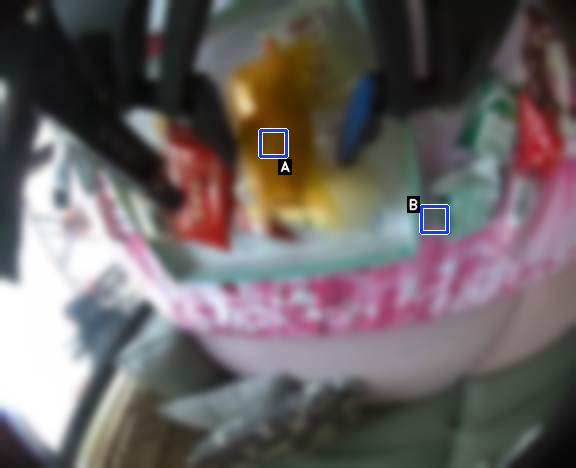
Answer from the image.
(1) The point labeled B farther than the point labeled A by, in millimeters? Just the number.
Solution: 67
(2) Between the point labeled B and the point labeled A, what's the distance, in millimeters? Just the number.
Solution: 163
